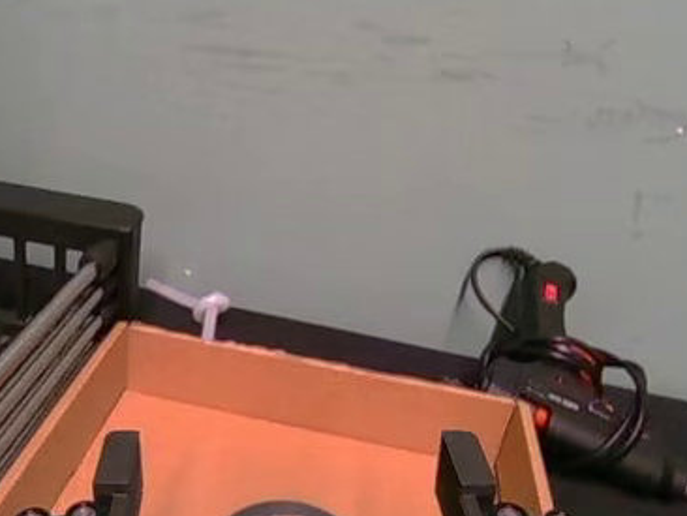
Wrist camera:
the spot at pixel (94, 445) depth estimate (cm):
33.4
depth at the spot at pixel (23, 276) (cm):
37.1
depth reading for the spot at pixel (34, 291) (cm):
39.4
